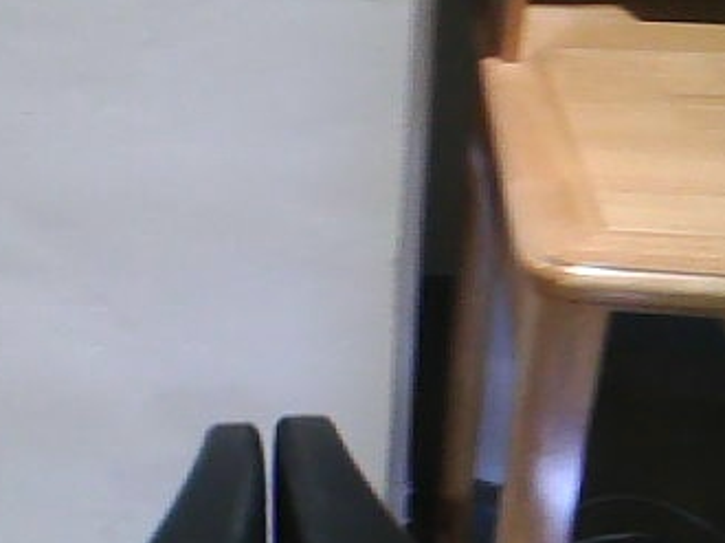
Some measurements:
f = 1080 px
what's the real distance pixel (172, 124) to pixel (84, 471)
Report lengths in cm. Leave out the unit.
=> 37.6
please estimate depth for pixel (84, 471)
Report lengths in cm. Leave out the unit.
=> 103.1
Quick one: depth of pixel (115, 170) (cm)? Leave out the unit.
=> 87.0
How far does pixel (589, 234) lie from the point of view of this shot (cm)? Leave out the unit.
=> 59.4
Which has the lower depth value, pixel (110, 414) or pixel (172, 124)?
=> pixel (172, 124)
